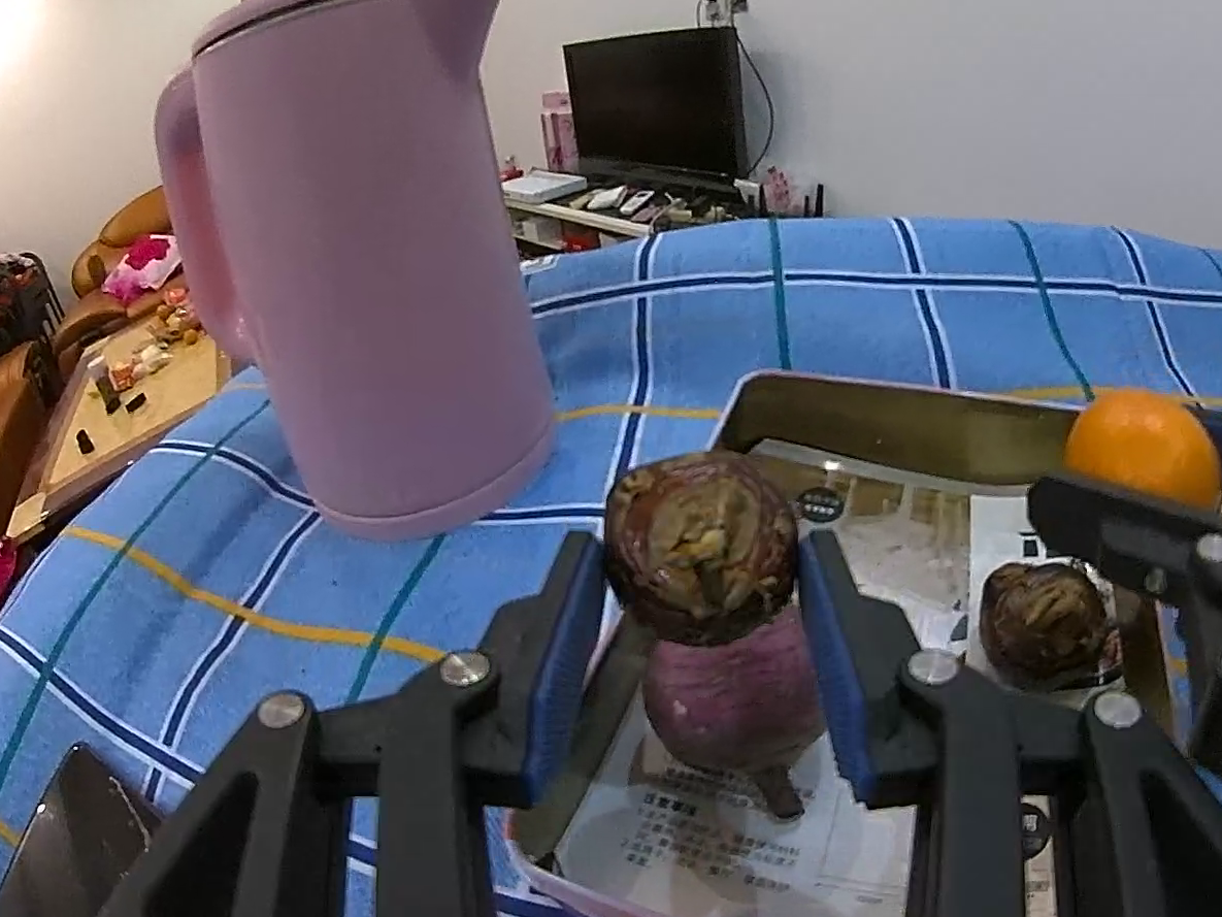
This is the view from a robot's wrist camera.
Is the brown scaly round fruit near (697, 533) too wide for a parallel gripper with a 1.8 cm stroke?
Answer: yes
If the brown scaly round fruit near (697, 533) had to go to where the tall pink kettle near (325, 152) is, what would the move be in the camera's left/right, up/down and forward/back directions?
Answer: 12.7 cm to the left, 10.7 cm up and 6.4 cm forward
